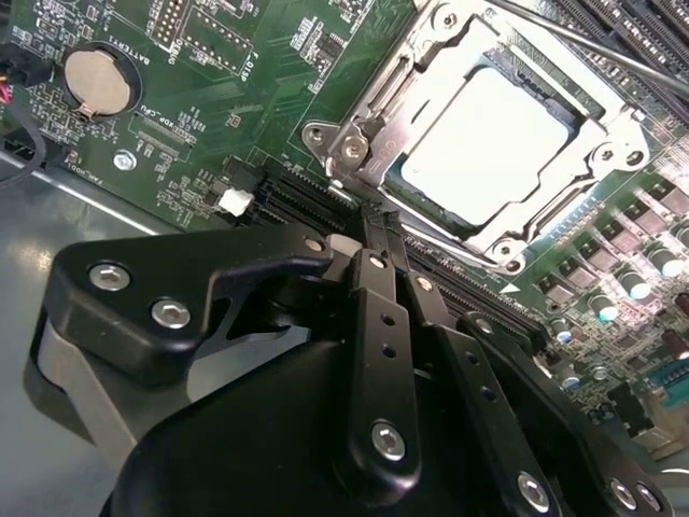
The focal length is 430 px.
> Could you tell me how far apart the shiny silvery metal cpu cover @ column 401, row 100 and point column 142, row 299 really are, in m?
0.10 m
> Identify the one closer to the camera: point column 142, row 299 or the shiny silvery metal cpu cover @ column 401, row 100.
Point column 142, row 299
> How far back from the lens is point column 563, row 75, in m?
0.13 m
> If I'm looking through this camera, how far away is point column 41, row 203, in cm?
14 cm
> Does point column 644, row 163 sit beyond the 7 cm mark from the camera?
Yep
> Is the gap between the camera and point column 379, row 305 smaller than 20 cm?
Yep
